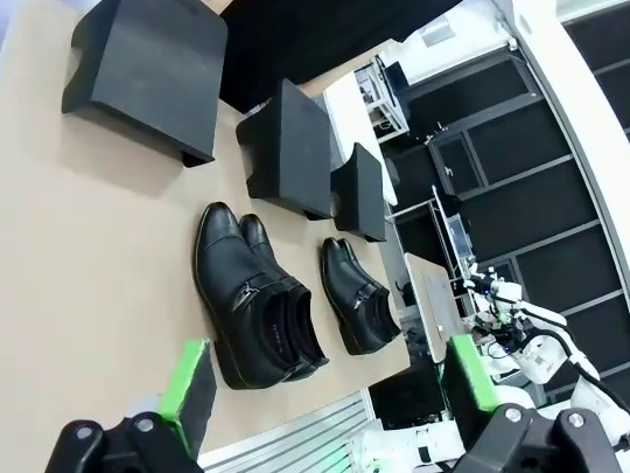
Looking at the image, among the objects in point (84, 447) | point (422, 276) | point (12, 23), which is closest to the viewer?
point (84, 447)

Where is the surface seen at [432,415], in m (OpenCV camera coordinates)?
(0.608, 0.940, 2.025)

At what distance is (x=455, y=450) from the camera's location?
3.129ft

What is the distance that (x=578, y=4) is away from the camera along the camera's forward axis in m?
4.00

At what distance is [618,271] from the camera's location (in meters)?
3.67

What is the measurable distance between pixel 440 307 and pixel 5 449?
237.1 centimetres

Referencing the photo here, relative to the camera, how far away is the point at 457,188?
16.016 feet

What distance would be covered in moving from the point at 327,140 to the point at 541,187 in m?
4.25

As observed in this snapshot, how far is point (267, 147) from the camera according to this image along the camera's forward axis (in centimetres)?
76.2

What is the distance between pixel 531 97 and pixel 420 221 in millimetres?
2096

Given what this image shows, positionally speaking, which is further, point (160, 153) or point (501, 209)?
point (501, 209)

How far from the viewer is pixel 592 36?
3909mm

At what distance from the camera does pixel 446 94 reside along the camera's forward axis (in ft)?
16.89

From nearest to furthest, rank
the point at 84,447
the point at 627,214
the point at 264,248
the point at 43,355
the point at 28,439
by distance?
the point at 84,447
the point at 28,439
the point at 43,355
the point at 264,248
the point at 627,214

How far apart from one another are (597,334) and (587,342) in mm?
146

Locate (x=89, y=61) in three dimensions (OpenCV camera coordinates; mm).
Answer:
(-269, -205, 421)

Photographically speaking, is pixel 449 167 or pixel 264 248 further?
pixel 449 167

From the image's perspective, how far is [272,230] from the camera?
2.618ft

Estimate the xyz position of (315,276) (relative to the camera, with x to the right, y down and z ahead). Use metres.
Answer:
(0.001, 0.085, 0.897)

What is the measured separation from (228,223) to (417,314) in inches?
67.98

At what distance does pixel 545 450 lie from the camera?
88 millimetres

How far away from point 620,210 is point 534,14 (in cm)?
254.6

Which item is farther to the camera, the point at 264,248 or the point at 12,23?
the point at 264,248
